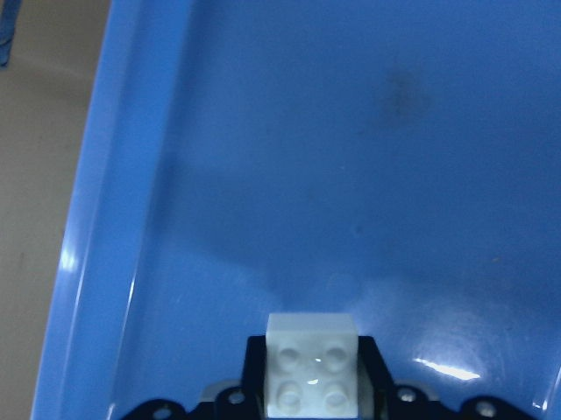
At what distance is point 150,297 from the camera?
20.5cm

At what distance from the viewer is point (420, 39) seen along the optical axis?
18.4 cm

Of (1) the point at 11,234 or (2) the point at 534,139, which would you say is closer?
(2) the point at 534,139

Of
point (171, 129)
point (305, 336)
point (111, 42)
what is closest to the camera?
point (305, 336)

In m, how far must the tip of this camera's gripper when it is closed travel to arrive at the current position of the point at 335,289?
0.042

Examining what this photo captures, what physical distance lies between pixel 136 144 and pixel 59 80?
53 mm

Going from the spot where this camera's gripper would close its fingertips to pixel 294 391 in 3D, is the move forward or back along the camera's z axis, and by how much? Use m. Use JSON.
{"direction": "back", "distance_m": 0.019}

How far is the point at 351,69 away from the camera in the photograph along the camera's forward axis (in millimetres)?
188

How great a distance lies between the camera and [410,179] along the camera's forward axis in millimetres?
188

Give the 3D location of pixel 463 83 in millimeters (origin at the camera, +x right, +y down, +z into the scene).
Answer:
(81, -57, 183)

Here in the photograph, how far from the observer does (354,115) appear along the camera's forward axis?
0.189 m

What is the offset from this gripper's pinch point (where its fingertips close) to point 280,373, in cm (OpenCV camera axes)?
(-1.3, -0.1, -1.8)

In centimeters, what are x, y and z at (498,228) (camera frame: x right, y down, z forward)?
(9.8, 0.9, 18.6)

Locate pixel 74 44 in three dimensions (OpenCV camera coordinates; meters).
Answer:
(-0.104, -0.082, 0.201)

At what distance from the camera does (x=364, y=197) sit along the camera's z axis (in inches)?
7.50

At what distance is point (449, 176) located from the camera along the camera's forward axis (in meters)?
0.186

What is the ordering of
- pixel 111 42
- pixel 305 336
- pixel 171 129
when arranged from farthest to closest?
pixel 171 129 > pixel 111 42 > pixel 305 336

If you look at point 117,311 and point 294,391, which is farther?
point 117,311

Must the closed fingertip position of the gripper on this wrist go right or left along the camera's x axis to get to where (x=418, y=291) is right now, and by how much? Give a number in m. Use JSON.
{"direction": "right", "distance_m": 0.051}

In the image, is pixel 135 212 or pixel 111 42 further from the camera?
pixel 135 212

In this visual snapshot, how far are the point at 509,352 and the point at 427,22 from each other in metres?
0.157

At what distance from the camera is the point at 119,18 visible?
177 millimetres

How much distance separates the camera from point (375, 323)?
0.194 m

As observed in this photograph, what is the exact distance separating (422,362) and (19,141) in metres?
0.230

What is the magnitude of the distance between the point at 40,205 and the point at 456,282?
0.210 metres

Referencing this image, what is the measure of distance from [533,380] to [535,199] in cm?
8.5

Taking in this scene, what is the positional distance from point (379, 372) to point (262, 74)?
138 millimetres
